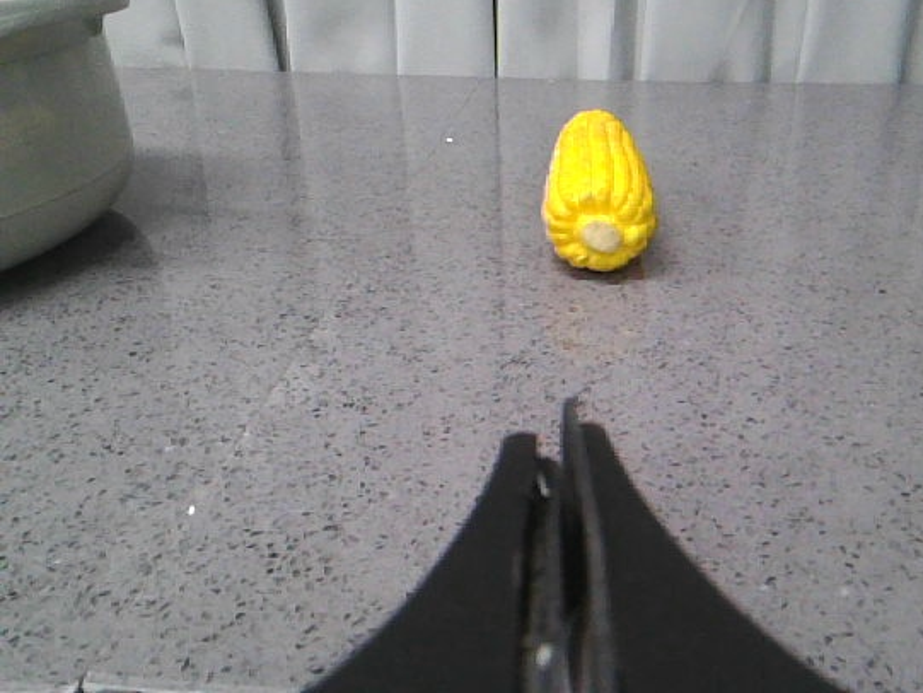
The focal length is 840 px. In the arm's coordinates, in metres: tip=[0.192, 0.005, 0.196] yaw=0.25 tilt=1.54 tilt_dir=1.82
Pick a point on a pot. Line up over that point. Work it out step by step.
Pot: at (65, 139)
Spot straight below the gripper: below the image
Gap right in the image ≈ -0.210 m
Gap up in the image ≈ 0.260 m
Image right, in the arm's axes = (cos(yaw), sin(yaw)) = (cos(0.25), sin(0.25)) = (0.969, 0.247)
Image up, in the arm's axes = (-sin(yaw), cos(yaw)) = (-0.247, 0.969)
Move = gap right * image right + gap up * image up = -0.210 * (0.969, 0.247) + 0.260 * (-0.247, 0.969) = (-0.268, 0.200) m
Goal = tip + move = (0.192, 0.005) + (-0.268, 0.200) = (-0.076, 0.205) m
Distance to move = sqrt((-0.268)^2 + 0.200^2) = 0.334 m
Lined up before moving (within 0.02 m)? 0.334 >= 0.02, so no
